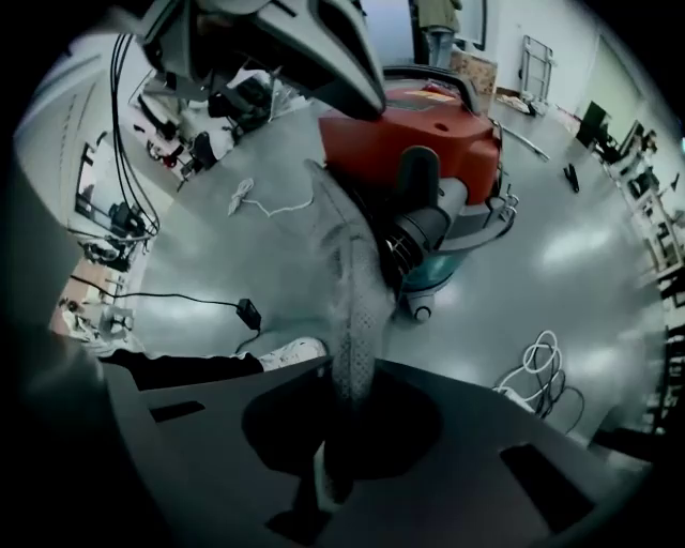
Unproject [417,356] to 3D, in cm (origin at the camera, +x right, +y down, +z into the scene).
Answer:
(20.6, 23.0, 41.6)

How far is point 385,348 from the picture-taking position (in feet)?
1.452

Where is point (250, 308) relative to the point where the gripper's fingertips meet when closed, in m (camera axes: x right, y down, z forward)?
(-0.277, 0.042, 0.333)

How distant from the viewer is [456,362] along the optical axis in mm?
384

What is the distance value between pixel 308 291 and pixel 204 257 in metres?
0.717

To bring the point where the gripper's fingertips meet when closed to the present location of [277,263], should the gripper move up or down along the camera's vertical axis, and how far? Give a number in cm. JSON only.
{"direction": "up", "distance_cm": 10.4}

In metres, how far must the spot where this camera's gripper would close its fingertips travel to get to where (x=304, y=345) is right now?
0.365

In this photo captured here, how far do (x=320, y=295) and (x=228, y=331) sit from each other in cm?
42.1

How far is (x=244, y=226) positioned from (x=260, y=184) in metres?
0.320

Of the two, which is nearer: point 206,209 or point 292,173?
point 292,173

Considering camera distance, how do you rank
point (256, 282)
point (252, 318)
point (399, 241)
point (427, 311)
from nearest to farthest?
point (399, 241)
point (427, 311)
point (252, 318)
point (256, 282)

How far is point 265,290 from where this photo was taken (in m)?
0.574

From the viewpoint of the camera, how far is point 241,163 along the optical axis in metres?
1.074

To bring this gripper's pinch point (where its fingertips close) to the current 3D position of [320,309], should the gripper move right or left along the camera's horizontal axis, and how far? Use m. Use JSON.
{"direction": "left", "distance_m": 0.074}

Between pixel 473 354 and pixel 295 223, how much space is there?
2.611ft

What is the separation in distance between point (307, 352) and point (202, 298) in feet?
2.141

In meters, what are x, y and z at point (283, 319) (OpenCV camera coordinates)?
(-0.214, 0.145, 0.522)

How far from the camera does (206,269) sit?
0.706 m

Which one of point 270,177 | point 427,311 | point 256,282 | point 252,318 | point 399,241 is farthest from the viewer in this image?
point 270,177

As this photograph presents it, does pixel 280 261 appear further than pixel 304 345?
Yes

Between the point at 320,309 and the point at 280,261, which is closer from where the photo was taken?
the point at 320,309

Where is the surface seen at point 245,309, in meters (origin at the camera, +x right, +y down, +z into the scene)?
(-0.285, 0.094, 0.413)

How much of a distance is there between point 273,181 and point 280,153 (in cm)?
34.8

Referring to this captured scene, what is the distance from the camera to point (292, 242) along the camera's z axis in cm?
62.2

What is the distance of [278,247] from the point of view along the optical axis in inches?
24.77

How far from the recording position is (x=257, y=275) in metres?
0.606

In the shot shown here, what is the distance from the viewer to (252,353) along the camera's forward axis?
0.503 m
